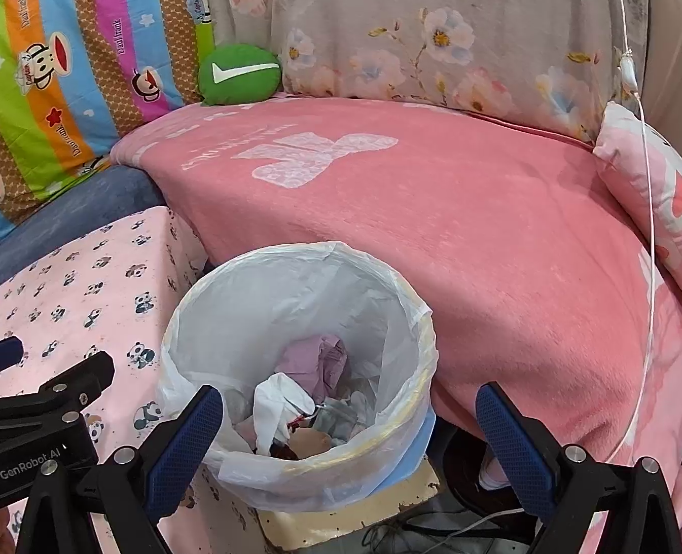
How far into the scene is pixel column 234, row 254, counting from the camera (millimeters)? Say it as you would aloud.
Five hundred twenty-nine millimetres.
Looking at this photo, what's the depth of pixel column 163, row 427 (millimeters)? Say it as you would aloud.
Seventy-seven millimetres.
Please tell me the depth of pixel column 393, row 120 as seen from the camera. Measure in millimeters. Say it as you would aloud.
Six hundred seventy millimetres.
